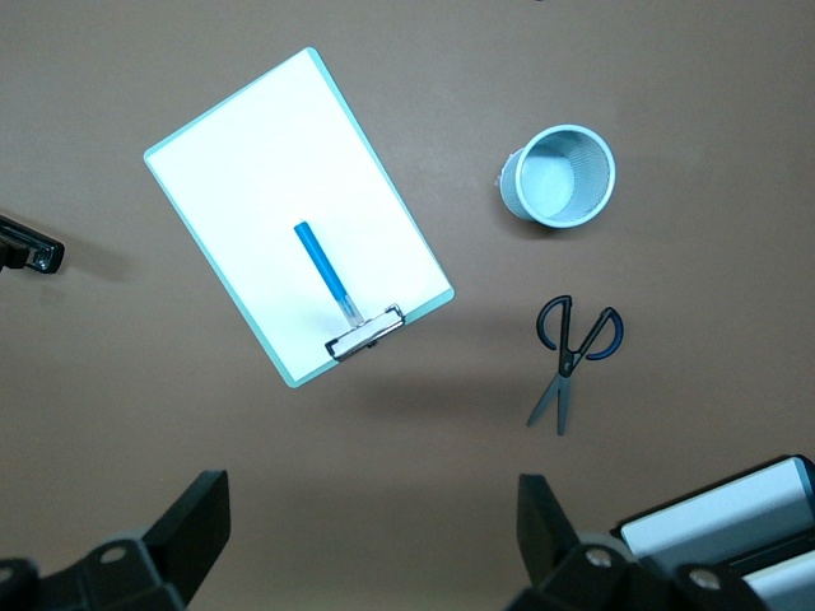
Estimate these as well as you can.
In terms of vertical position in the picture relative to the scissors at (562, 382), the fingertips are further down.
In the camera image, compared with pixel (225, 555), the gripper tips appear higher.
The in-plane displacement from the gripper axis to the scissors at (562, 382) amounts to 18.8 cm to the right and 7.2 cm down.
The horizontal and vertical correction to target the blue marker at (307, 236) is 9.7 cm to the left and 9.4 cm up.
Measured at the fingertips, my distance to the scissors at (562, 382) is 44.0 cm.
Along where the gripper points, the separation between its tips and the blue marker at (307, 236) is 38.4 cm.
